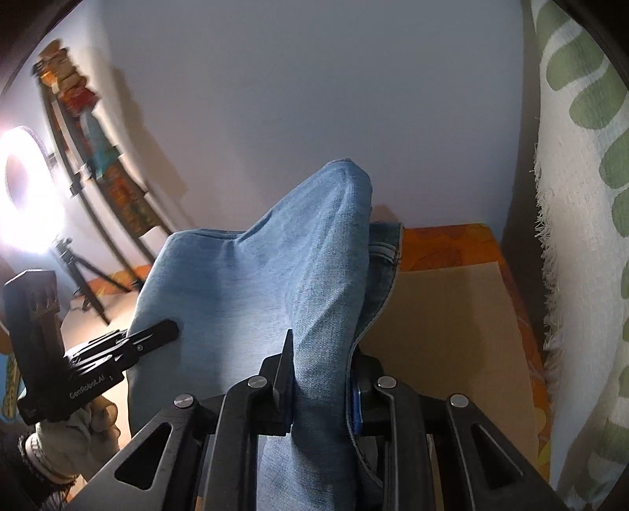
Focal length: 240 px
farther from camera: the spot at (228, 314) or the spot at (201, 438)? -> The more distant is the spot at (228, 314).
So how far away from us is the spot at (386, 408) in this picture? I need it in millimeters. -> 69 millimeters, roughly.
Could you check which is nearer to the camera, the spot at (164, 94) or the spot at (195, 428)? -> The spot at (195, 428), I think.
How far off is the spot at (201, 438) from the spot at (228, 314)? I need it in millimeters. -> It comes to 130 millimeters.
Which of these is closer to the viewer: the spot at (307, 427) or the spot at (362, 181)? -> The spot at (307, 427) is nearer.
